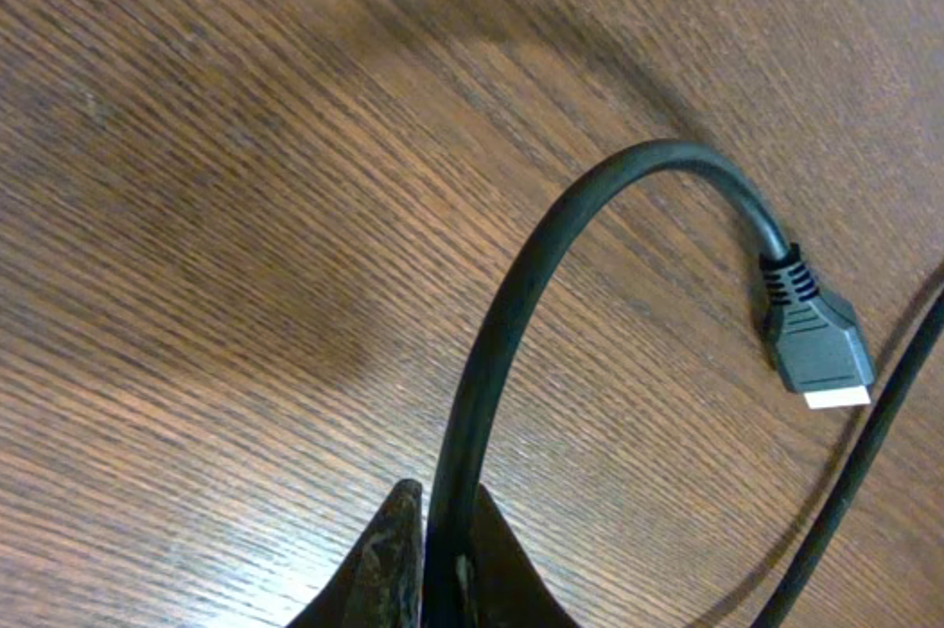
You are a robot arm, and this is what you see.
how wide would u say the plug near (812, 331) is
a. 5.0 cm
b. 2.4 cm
b
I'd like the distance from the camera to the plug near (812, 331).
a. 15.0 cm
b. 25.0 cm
a
